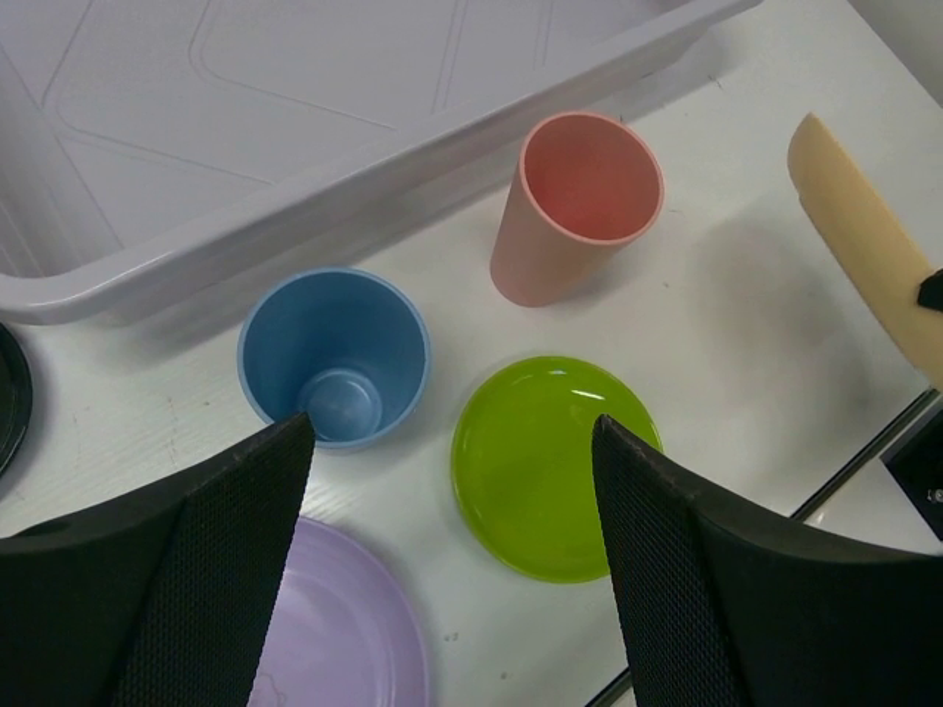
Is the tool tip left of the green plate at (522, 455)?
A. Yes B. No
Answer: A
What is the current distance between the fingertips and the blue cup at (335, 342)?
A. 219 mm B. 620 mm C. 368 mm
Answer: A
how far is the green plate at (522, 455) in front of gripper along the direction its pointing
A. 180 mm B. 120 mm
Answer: B
